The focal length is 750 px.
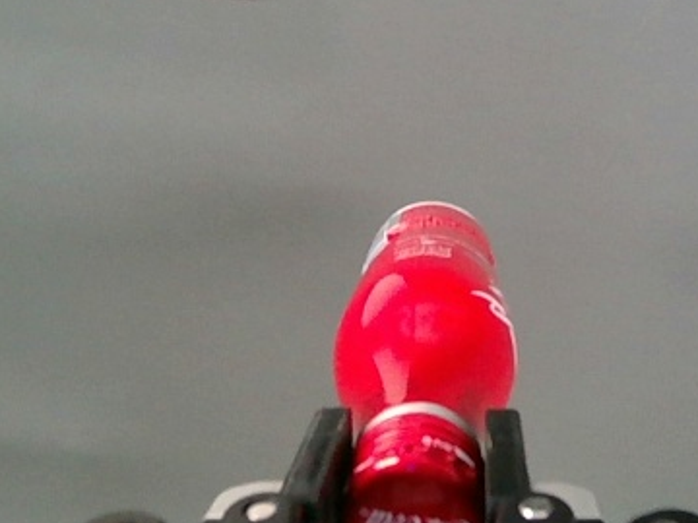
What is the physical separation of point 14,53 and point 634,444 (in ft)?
2.036

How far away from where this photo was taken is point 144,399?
0.724 m

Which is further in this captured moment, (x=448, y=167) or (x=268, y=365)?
(x=268, y=365)

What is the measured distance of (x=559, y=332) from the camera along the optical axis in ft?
2.078

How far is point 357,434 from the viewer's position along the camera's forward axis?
15.8 centimetres

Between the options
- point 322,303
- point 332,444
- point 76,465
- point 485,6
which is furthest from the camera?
point 76,465

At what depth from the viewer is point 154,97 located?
61.5cm

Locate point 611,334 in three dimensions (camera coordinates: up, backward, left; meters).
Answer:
(-0.063, -0.627, -0.226)

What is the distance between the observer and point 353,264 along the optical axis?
0.640 meters

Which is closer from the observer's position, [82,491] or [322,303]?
[322,303]

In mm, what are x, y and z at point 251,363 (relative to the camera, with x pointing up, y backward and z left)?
(-89, -692, 84)

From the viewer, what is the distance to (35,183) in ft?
2.163

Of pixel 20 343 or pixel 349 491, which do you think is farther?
pixel 20 343

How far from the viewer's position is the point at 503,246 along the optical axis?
61.2 centimetres

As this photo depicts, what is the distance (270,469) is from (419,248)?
1.799 feet

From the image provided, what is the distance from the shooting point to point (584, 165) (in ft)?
1.892

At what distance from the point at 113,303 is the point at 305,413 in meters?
0.195

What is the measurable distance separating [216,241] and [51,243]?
0.143 metres

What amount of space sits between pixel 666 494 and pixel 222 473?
16.26 inches

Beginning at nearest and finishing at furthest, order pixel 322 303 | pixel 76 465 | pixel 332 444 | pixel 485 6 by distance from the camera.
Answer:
pixel 332 444
pixel 485 6
pixel 322 303
pixel 76 465

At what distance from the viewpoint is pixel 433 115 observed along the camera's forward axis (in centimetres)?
58.2

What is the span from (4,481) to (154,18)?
1.546ft

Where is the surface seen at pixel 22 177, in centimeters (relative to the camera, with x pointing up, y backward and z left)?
(7.2, -66.0, 26.9)
